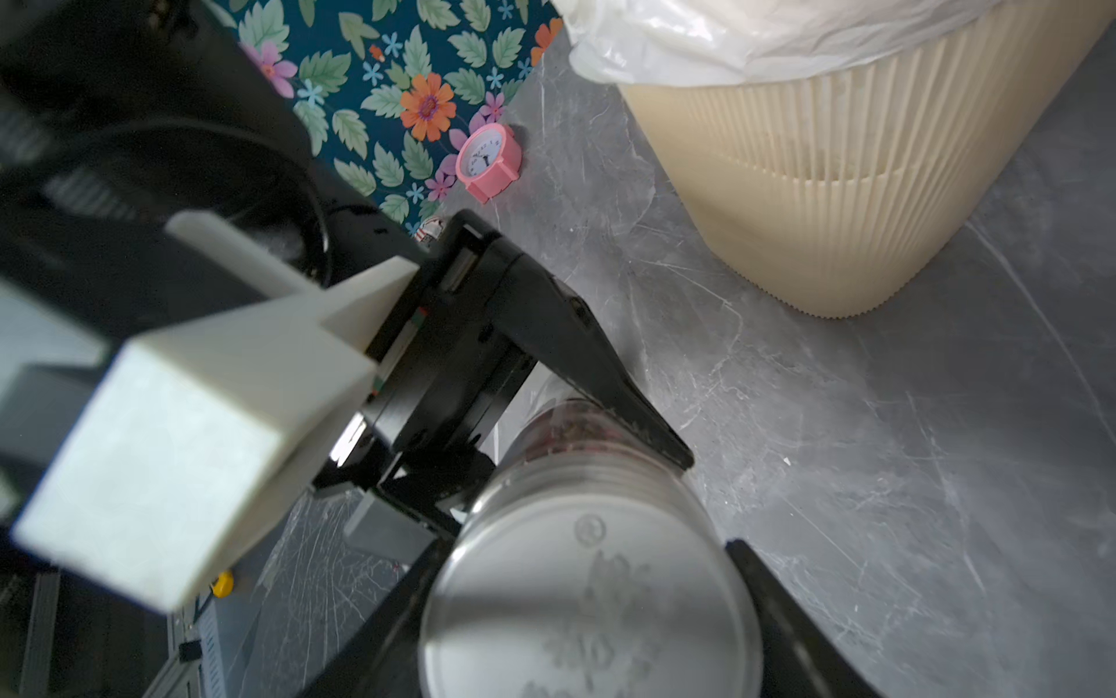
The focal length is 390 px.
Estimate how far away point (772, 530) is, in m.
0.318
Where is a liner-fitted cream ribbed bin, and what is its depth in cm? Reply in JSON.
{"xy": [831, 175], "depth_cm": 18.2}
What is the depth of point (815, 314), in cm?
34.8
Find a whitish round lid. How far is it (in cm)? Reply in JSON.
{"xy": [586, 597], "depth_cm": 7.0}
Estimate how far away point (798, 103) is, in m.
0.153
